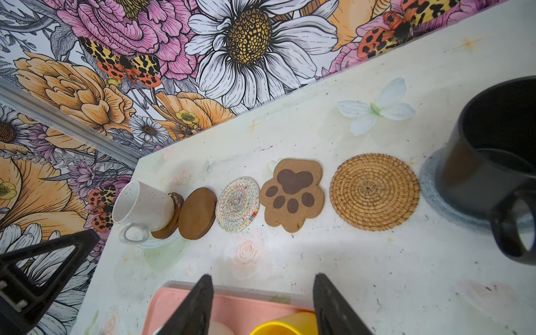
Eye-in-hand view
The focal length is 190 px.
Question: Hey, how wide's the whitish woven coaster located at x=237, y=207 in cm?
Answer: 10.5

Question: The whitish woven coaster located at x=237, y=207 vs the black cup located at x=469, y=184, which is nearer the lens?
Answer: black cup

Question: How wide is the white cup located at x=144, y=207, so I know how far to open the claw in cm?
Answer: 11.8

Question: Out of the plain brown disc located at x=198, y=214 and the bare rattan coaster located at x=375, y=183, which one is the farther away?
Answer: plain brown disc

